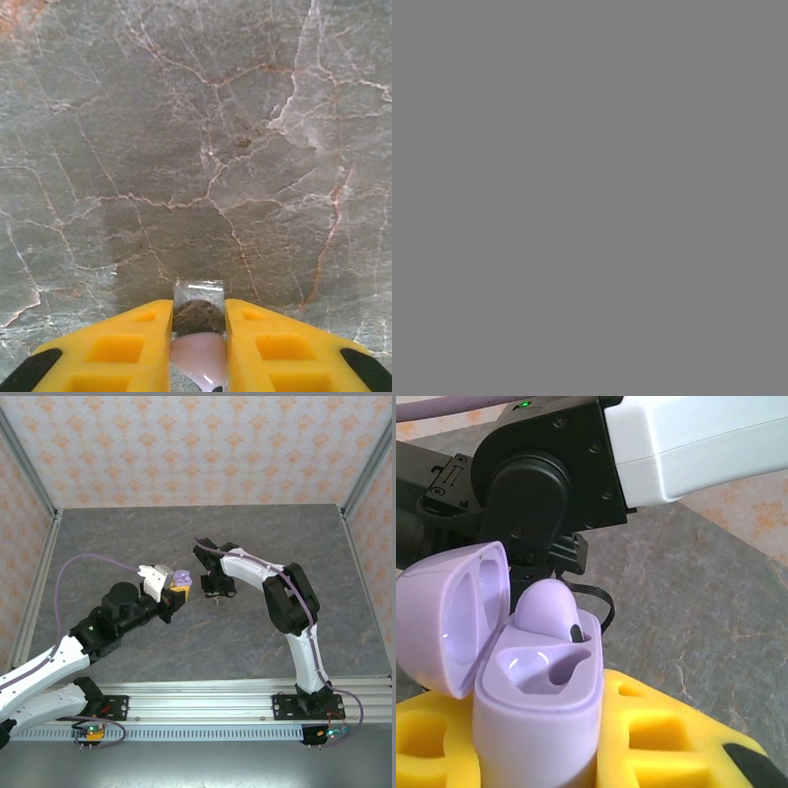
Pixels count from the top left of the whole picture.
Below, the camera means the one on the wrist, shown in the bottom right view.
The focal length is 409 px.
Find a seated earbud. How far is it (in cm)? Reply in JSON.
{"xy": [547, 603], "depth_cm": 8.0}
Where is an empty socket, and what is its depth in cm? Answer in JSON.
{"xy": [538, 666], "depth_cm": 7.1}
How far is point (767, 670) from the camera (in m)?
0.46
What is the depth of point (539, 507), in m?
0.17
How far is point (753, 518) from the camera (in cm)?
68.5
